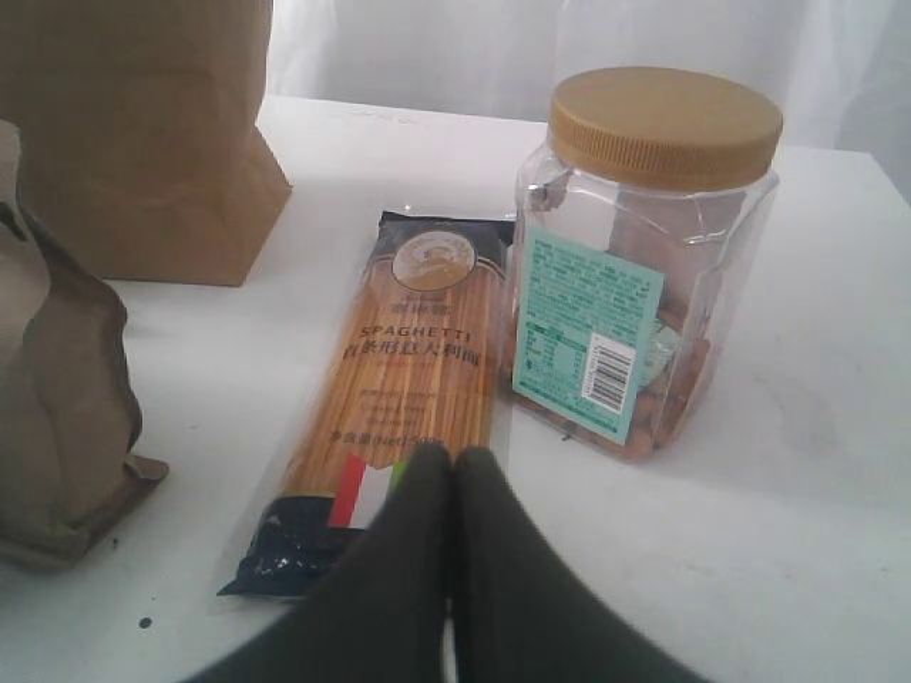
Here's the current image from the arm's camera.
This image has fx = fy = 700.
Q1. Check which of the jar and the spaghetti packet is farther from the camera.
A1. The spaghetti packet.

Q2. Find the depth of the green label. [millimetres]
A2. Approx. 309 mm.

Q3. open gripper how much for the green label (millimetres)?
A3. Approx. 64 mm.

